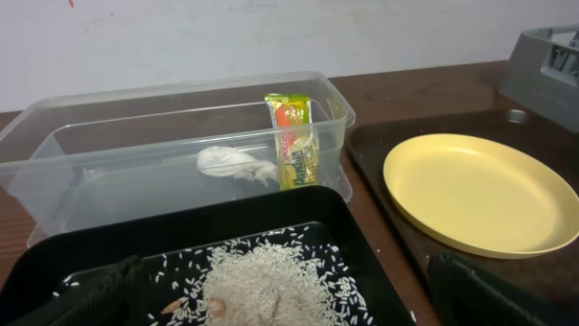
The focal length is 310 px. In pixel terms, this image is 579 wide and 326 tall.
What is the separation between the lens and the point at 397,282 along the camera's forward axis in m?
0.26

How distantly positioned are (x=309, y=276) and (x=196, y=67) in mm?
432

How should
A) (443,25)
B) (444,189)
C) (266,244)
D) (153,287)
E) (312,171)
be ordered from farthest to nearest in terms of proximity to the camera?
1. (443,25)
2. (444,189)
3. (312,171)
4. (266,244)
5. (153,287)

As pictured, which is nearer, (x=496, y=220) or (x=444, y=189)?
(x=496, y=220)

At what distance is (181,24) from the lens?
19.93 inches

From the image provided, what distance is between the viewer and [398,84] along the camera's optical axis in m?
0.58

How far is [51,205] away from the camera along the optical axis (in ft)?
0.86

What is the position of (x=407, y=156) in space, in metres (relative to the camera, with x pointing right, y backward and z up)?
(0.142, -0.374, 0.008)

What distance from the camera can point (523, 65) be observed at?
1.609 ft

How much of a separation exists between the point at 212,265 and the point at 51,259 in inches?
5.11

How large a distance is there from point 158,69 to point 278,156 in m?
0.37

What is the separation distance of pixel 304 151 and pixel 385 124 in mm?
198

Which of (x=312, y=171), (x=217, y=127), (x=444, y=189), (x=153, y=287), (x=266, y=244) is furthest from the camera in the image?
(x=217, y=127)

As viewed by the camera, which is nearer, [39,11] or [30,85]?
[39,11]

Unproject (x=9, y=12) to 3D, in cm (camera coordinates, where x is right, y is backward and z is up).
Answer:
(-41.5, -45.2, 22.2)

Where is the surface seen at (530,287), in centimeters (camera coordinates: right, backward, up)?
(19.2, -24.8, -9.9)

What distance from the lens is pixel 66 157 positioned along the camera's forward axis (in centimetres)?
23.7

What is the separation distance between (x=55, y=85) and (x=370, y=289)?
1.920 ft

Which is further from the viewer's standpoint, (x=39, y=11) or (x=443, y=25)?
(x=443, y=25)

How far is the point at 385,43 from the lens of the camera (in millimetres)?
597

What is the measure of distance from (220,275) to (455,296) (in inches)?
8.52

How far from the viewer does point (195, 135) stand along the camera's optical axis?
379mm

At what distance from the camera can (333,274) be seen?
0.857 feet
